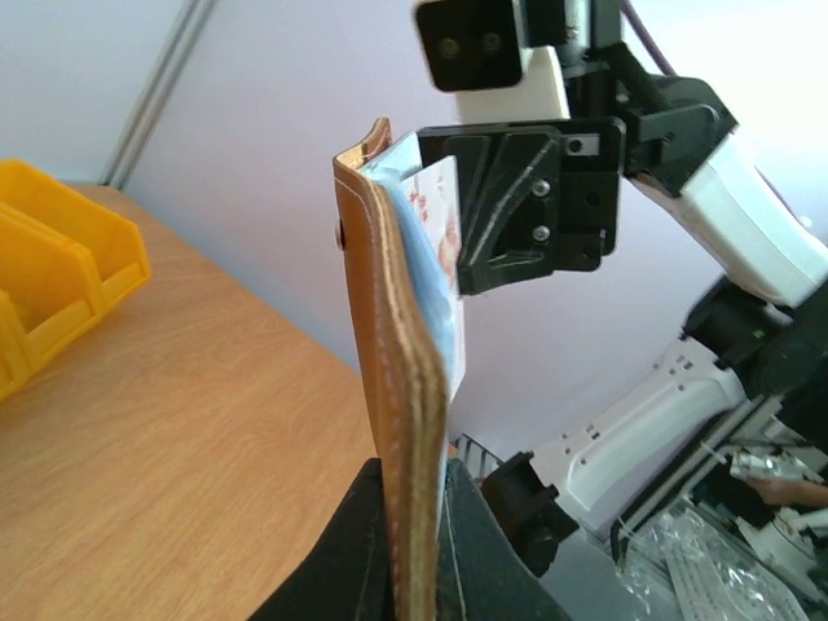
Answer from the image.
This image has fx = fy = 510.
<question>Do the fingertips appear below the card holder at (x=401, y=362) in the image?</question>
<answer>yes</answer>
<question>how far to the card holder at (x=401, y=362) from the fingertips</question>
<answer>0.032 metres</answer>
